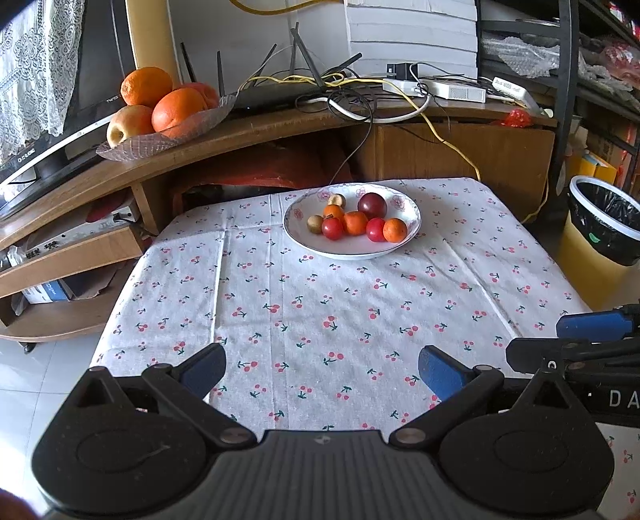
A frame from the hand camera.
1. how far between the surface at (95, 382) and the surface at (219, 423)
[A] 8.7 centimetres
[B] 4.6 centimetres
[B]
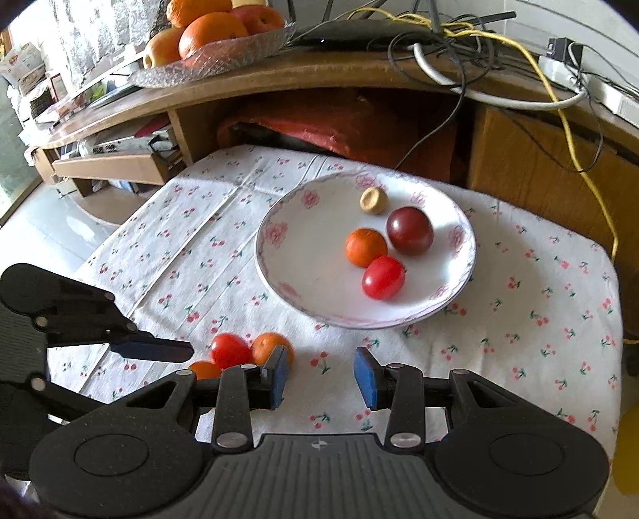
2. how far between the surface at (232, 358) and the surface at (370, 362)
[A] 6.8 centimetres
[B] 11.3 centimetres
[B]
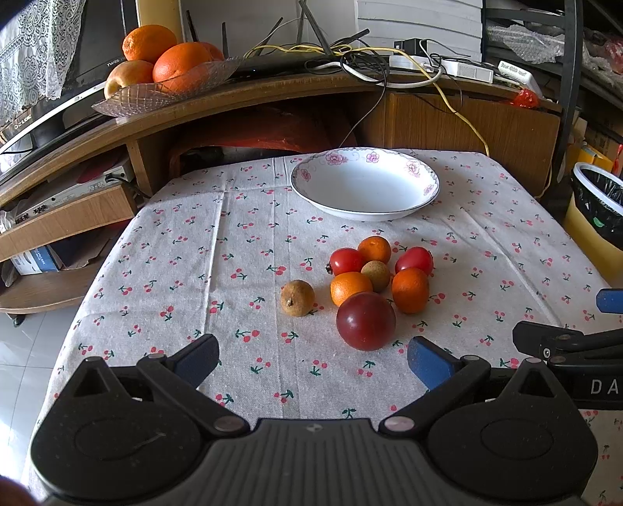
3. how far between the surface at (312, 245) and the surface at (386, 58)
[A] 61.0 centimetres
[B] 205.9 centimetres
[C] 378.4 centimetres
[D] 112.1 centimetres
[A]
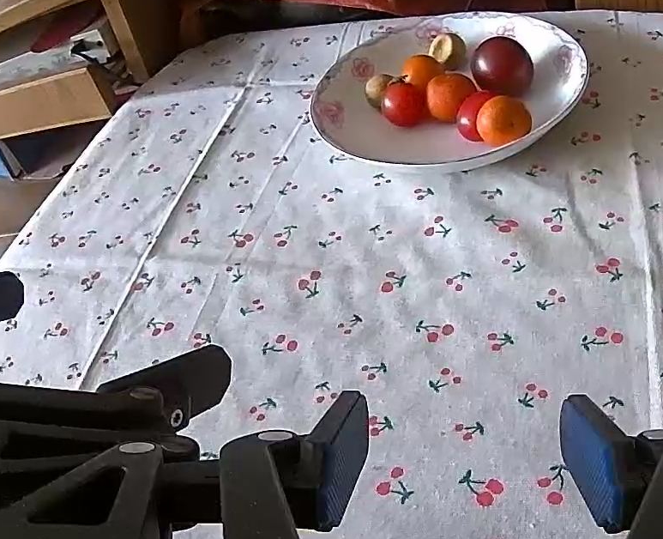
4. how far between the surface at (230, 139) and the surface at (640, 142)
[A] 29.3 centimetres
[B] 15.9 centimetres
[A]
